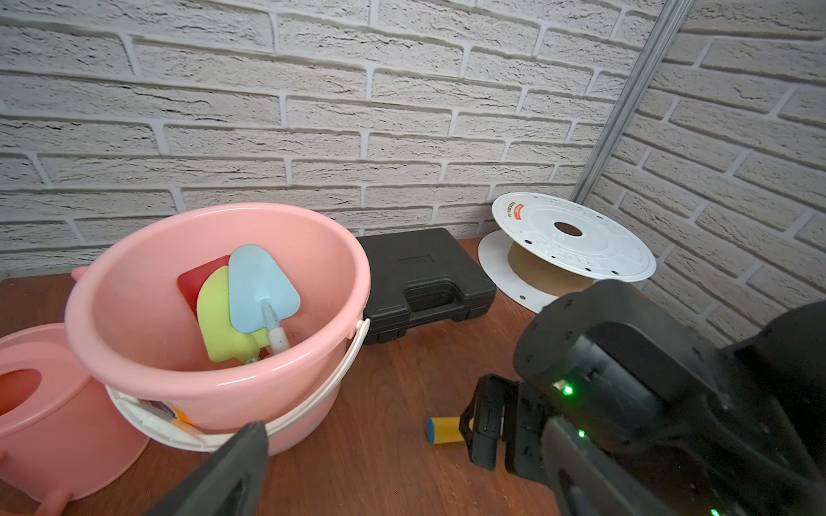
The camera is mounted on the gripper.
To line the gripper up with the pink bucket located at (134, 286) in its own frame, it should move 0.238 m left and 0.041 m down.
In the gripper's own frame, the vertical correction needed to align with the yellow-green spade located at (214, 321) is 0.095 m down.
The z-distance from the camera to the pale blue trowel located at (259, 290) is 0.326 m.
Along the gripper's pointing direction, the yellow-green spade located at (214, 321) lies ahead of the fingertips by 0.180 m.
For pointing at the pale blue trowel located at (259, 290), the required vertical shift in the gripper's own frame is down.
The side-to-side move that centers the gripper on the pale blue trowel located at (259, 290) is 0.165 m left.
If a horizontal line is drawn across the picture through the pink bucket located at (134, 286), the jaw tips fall below it.
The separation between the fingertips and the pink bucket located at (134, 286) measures 0.287 m.
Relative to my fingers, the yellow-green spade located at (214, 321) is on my left.
